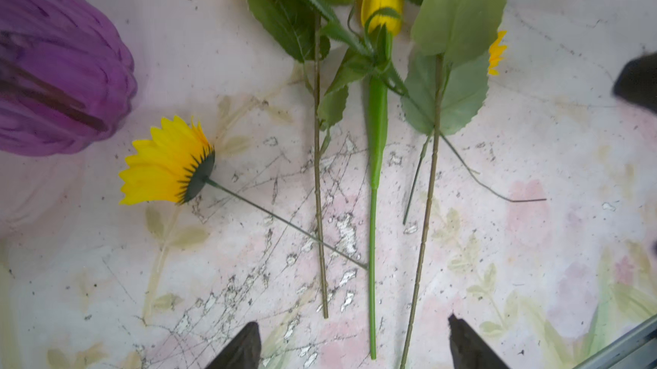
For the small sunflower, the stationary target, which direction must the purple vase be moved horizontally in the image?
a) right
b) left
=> a) right
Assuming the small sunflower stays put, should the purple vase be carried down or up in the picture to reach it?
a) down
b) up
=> a) down
